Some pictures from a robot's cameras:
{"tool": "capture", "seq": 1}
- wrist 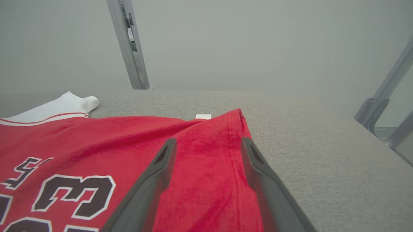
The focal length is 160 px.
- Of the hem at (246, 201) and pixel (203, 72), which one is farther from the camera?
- Pixel (203, 72)
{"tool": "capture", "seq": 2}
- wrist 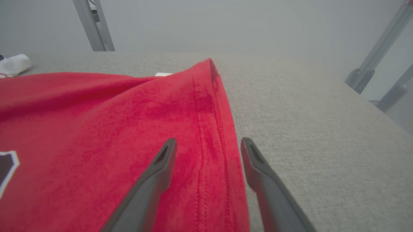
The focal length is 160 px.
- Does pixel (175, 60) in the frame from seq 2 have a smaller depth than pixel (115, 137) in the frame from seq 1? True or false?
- False
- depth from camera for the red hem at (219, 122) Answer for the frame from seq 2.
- 5.6 inches
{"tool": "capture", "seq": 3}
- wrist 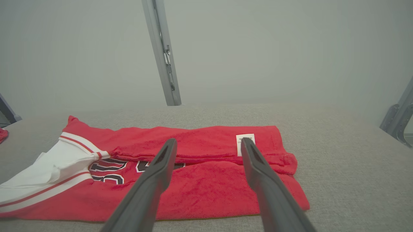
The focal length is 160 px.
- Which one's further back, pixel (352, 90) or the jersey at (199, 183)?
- Pixel (352, 90)
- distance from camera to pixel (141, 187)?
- 2.7 inches
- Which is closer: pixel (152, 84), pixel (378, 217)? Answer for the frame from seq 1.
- Pixel (378, 217)
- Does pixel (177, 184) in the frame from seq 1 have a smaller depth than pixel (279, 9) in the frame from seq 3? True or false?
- True
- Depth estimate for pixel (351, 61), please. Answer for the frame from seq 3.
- 22.9 inches
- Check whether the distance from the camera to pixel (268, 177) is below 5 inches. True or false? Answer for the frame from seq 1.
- True
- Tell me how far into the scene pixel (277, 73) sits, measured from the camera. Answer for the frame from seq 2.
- 9.6 inches
